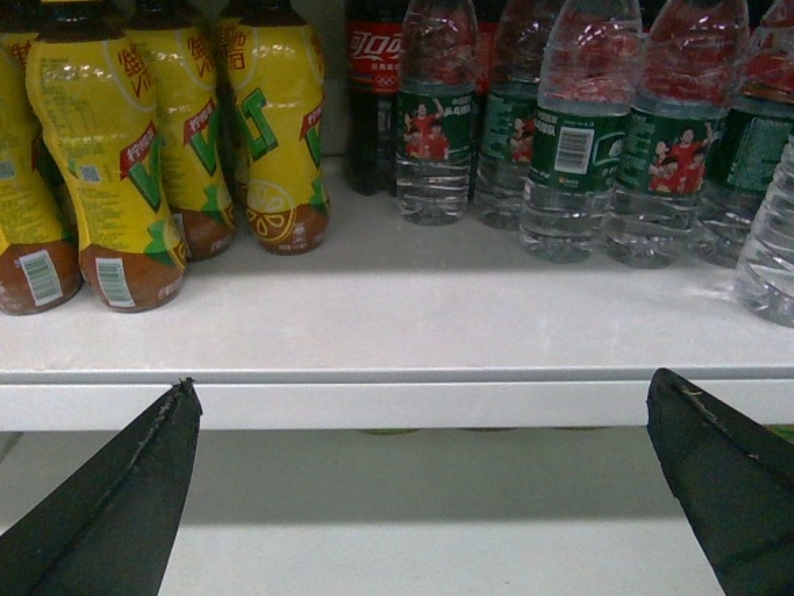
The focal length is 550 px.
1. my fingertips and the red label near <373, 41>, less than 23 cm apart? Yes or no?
No
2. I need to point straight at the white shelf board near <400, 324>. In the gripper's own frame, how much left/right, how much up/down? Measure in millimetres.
12 mm to the right / 137 mm down
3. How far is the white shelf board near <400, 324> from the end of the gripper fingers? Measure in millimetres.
Approx. 259 mm
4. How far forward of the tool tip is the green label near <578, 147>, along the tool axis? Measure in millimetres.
Approx. 296 mm
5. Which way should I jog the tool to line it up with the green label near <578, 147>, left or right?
Right
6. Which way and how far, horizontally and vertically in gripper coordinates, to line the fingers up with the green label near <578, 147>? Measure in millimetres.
137 mm to the right / 41 mm down
